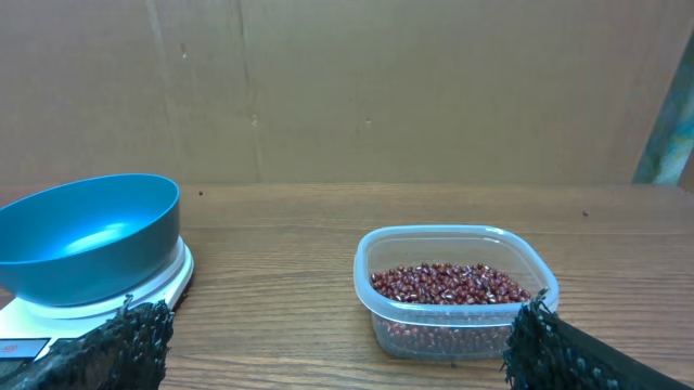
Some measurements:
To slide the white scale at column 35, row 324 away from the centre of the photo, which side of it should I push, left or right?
right
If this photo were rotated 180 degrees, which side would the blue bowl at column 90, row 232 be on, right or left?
right
